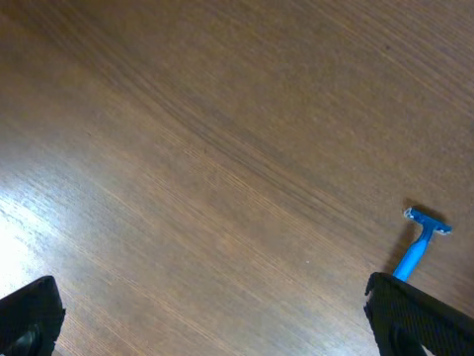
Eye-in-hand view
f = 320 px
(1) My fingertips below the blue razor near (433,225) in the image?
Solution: yes
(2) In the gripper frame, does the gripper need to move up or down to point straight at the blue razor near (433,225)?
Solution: down
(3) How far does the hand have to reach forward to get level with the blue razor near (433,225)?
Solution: 18.6 cm
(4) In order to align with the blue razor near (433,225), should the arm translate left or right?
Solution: right
